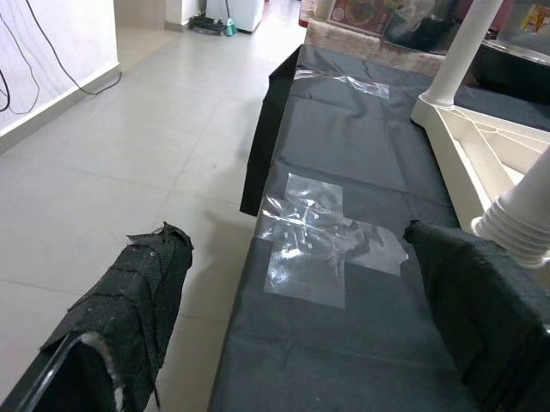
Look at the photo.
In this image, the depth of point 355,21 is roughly 1.084m.
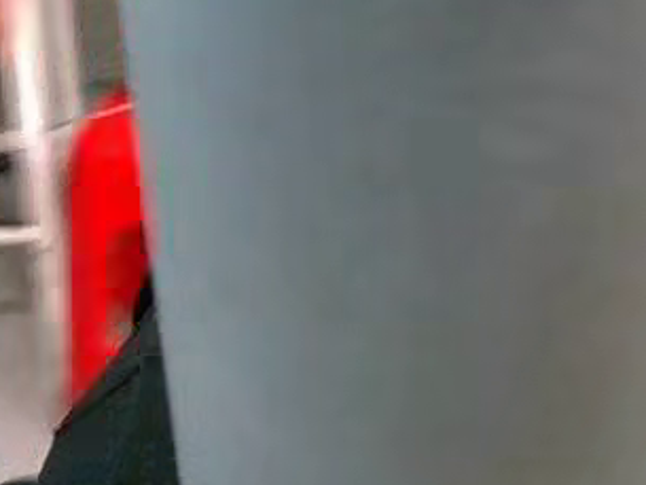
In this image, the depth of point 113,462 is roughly 0.070m.
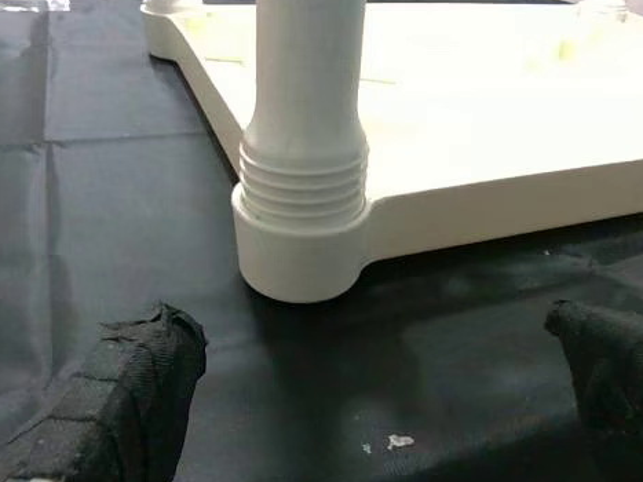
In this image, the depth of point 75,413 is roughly 0.064m.
